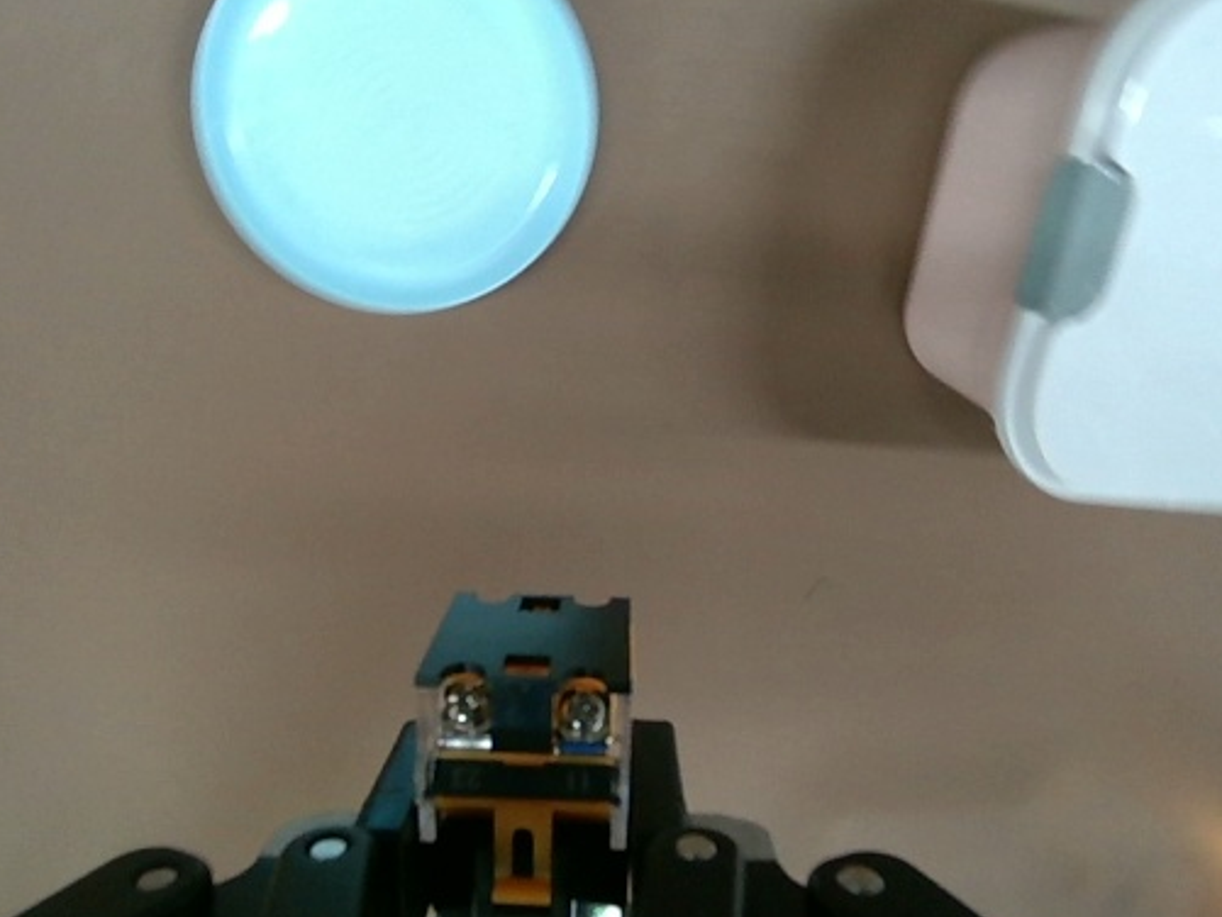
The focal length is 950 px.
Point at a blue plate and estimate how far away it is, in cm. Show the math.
Pixel: (393, 98)
Edge pixels: (193, 104), (596, 104)
Apparent span = 596 − 193 = 403 px
Physical span ≈ 18.9 cm
Depth = focal length × physical span ÷ apparent span = 950 × 18.9 ÷ 403 = 44.6 cm
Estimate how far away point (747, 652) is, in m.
0.632
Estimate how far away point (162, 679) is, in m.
0.545
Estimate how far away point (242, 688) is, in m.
0.558
